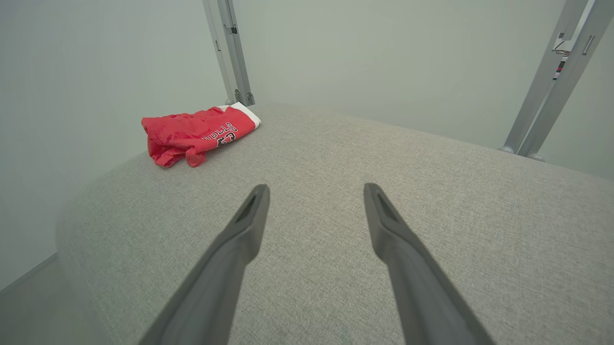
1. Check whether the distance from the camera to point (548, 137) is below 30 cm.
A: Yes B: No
B
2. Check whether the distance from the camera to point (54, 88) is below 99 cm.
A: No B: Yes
B
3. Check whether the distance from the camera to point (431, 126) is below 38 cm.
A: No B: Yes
A
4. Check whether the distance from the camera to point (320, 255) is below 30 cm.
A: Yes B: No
A
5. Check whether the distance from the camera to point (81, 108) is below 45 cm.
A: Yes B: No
B
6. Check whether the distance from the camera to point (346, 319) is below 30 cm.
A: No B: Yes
B
